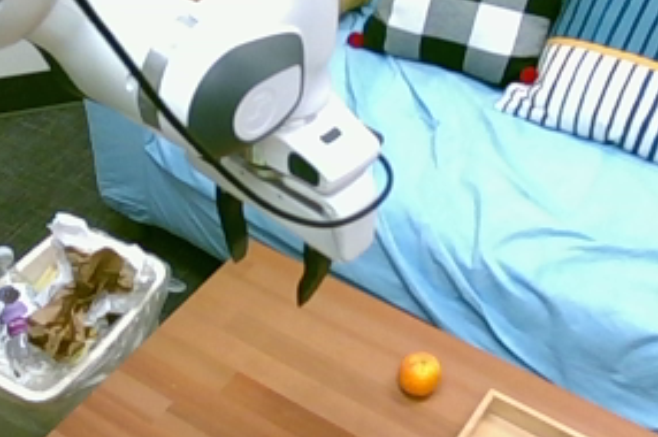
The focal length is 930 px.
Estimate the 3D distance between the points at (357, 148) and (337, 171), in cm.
3.0
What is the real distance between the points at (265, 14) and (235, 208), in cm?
26.8
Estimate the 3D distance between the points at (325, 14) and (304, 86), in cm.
5.3
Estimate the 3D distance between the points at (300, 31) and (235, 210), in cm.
25.0
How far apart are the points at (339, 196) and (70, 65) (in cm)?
23.0
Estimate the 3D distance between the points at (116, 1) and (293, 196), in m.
0.226
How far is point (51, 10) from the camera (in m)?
0.433
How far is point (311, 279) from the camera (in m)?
0.859
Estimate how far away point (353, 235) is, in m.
0.764
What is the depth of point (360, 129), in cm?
74.4
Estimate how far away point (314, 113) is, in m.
0.726
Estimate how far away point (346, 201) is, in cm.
74.0
